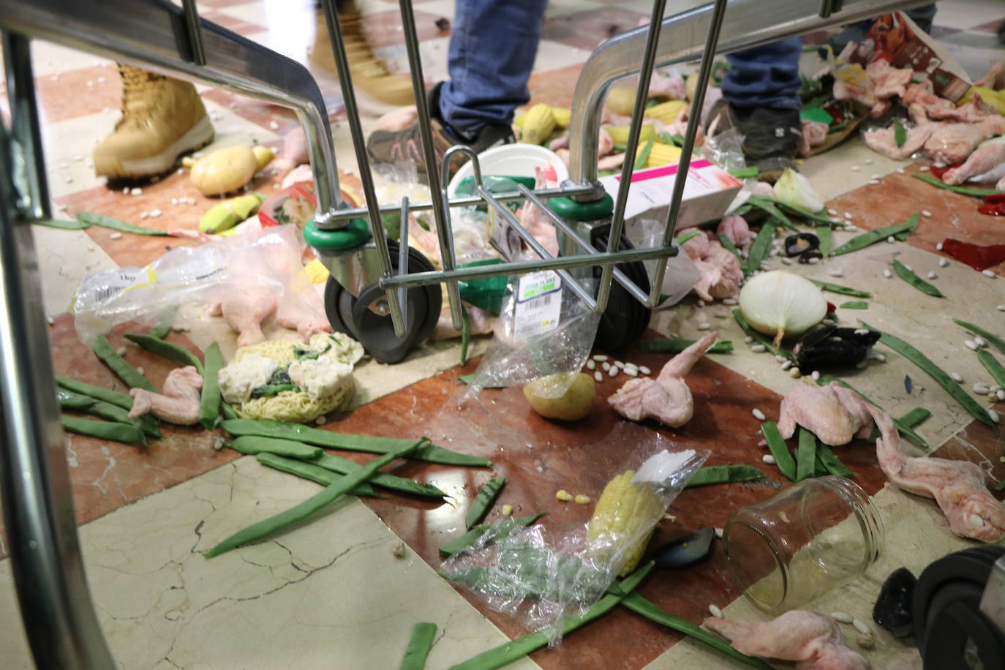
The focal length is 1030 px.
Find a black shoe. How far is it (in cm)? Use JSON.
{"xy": [441, 142], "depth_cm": 131.6}
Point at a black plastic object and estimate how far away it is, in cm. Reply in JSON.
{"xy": [379, 325], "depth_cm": 97.0}
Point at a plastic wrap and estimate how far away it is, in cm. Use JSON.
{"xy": [575, 551], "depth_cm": 77.0}
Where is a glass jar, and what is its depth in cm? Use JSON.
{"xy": [803, 543], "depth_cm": 74.3}
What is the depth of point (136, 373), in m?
0.96
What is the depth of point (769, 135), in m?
1.37
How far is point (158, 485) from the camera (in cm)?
84.8
